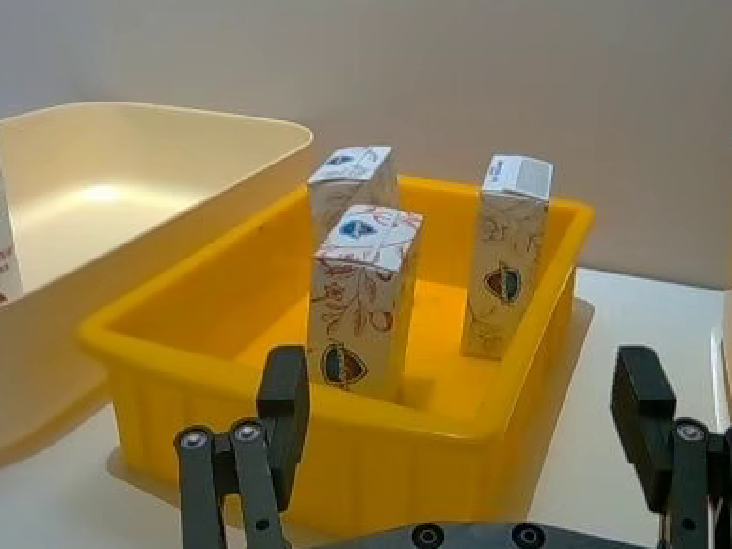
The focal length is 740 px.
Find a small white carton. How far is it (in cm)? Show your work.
Location: (516, 192)
Endpoints: (493, 358), (520, 157)
Size in the image = sqrt((520 - 493)^2 + (358 - 157)^2) = 203 px
Physical size ≈ 11.1 cm
Distance = focal length * physical size / size in the image = 740 * 11.1 / 203 = 40.5 cm
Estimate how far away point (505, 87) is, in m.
0.51
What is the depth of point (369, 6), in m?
0.52
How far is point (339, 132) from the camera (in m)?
0.57
